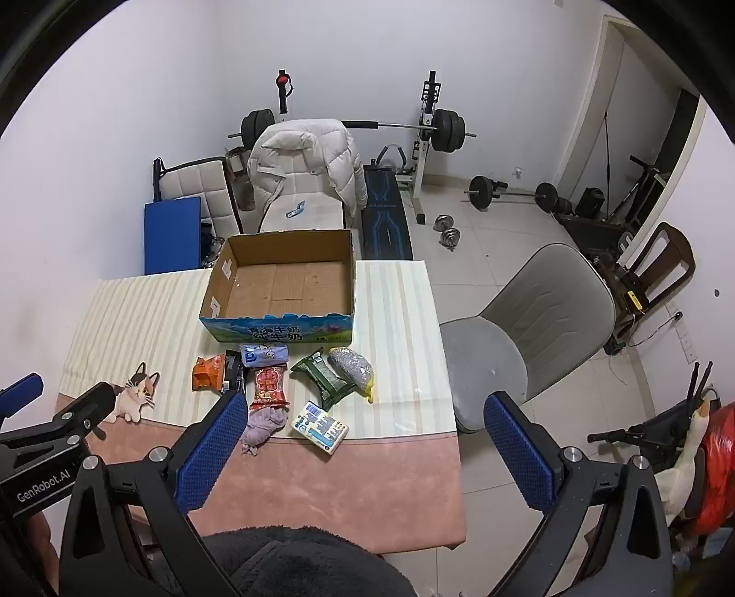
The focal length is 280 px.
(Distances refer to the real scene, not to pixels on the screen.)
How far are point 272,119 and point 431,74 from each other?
0.98 meters

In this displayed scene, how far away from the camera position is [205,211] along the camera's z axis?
1.05 meters

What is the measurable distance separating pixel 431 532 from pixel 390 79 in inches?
85.68

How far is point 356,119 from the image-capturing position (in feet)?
5.43

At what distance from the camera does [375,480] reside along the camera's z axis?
0.47 meters

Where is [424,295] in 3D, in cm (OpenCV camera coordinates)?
(13.8, -3.4, 70.1)

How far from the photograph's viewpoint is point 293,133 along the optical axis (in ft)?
3.60

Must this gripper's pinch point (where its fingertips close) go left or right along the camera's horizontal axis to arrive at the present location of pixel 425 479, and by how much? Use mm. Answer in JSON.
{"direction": "right", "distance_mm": 108}

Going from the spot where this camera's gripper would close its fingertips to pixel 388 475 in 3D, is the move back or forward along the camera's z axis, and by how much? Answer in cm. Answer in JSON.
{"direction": "forward", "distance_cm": 34.5}

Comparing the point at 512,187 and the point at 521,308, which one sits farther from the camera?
the point at 512,187

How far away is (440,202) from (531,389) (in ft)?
5.28

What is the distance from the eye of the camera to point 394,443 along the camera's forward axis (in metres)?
0.51

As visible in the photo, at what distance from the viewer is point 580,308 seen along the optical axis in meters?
0.63

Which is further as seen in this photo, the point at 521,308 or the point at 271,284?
the point at 521,308

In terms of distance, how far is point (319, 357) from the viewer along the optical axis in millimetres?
584

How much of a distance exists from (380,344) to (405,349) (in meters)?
0.06

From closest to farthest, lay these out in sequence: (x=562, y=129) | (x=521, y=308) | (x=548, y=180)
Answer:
(x=521, y=308), (x=562, y=129), (x=548, y=180)

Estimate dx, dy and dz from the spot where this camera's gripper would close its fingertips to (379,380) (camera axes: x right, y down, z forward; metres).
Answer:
(0.021, 0.110, 0.448)

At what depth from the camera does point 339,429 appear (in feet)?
1.67

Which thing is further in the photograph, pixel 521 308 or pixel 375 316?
pixel 521 308

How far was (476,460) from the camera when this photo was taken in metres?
1.05

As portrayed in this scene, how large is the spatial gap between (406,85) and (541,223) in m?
1.54

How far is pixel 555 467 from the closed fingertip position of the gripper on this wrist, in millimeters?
88

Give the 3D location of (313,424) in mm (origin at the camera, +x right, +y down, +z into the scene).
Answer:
(-103, 218, 503)

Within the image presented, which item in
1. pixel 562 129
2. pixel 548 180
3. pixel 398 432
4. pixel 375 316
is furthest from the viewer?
pixel 548 180

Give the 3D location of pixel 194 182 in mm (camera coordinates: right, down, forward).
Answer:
(-734, -534, 951)

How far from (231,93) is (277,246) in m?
1.59
